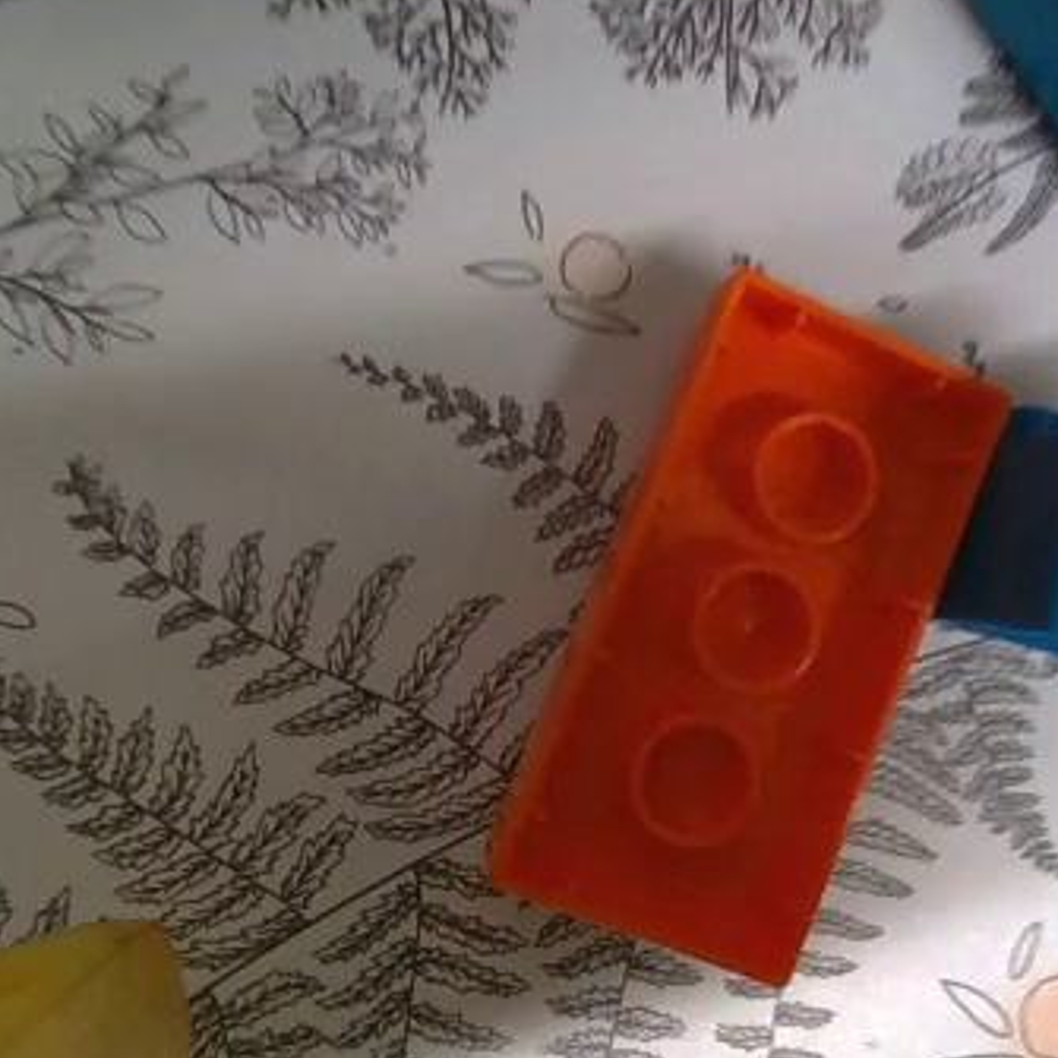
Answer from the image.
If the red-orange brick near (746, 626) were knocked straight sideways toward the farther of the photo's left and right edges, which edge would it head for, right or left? left
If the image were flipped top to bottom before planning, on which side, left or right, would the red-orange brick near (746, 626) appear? right
